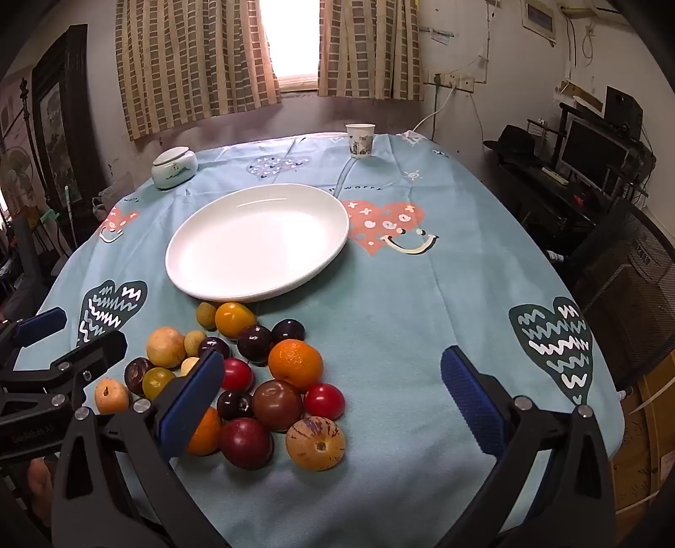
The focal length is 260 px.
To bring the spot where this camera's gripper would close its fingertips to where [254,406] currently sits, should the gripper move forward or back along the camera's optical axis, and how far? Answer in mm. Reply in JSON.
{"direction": "forward", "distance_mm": 37}

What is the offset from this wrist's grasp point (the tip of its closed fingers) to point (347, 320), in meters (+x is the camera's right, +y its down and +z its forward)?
(0.012, 0.009, 0.127)

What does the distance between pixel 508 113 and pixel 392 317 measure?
145.0cm

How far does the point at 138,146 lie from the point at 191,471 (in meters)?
1.665

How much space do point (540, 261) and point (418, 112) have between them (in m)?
1.079

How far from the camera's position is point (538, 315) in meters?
0.231

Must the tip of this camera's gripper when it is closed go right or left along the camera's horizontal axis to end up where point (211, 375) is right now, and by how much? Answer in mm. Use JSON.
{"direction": "left", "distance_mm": 51}

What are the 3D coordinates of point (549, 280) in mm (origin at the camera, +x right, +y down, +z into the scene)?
(299, 7, 269)

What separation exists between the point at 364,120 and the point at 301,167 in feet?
2.499

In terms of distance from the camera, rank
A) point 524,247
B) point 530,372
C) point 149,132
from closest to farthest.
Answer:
point 530,372
point 524,247
point 149,132

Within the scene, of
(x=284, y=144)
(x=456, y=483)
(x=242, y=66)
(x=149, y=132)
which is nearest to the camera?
(x=456, y=483)

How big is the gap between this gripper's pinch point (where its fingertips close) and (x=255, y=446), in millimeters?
99

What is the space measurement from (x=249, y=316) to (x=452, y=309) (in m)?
0.208

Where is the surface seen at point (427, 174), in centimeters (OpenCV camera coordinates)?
(19.3, -20.8, 48.4)

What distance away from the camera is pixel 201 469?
14.4 centimetres

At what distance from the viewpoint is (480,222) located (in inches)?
14.05

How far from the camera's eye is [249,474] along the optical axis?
5.78 inches

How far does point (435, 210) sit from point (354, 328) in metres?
0.255

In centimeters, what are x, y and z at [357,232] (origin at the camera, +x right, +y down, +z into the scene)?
(3.3, -6.1, 36.4)

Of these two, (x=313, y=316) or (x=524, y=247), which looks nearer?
(x=313, y=316)

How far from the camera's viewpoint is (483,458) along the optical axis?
0.454 feet

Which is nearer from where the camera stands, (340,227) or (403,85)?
(340,227)

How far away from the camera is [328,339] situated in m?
0.242

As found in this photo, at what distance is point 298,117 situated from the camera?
1.080m

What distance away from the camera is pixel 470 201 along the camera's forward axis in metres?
0.395

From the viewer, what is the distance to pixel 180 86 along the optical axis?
85.2 cm

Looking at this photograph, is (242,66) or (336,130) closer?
(242,66)
